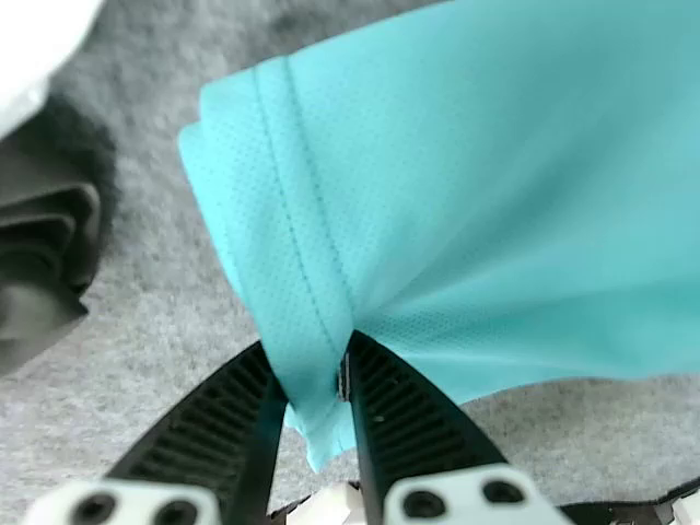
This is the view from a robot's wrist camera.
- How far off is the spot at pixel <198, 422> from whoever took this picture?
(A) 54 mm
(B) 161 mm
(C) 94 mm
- (C) 94 mm
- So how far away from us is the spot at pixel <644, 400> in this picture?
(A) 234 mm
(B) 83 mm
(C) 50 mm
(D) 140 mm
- (A) 234 mm
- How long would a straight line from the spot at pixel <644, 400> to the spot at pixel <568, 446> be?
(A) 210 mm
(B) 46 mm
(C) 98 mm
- (B) 46 mm
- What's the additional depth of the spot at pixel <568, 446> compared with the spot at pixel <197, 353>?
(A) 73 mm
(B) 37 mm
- (A) 73 mm
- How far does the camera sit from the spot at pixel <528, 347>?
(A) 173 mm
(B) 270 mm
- (A) 173 mm
